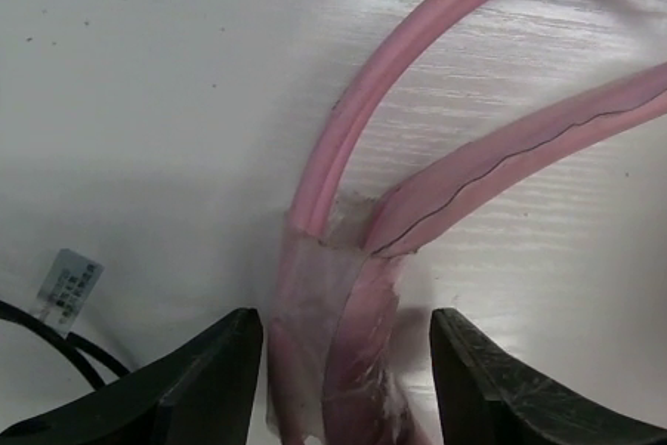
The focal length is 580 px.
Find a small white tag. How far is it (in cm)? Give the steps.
Position in the image: (73, 277)
Edges: (46, 324), (84, 256)
Size in the image = sqrt((84 - 46)^2 + (324 - 256)^2) = 78 px
True size ≈ 2.0 cm
Depth = focal length * true size / size in the image = 580 * 2.0 / 78 = 14.9 cm
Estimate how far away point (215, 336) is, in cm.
12.2
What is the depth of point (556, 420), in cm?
7.6
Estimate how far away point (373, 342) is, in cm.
12.0
